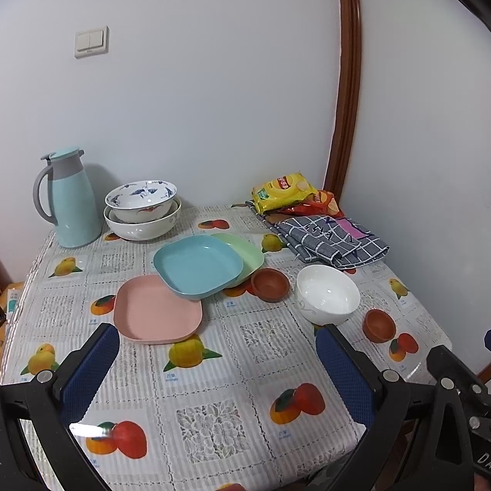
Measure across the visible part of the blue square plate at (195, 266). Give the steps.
Real size ≈ 13.3 cm
Edge pixels: (166, 284), (228, 245)
Size in pixels = √((228 - 166)² + (284 - 245)²) = 73 px
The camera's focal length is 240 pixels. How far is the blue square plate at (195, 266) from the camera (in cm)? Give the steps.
Distance from the camera = focal length · real size / size in pixels = 240 · 13.3 / 73 = 43.7 cm
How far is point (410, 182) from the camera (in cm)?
48.6
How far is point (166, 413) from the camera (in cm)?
25.0
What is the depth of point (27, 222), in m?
0.55
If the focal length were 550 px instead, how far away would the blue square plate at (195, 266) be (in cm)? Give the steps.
Distance from the camera = focal length · real size / size in pixels = 550 · 13.3 / 73 = 100.2 cm
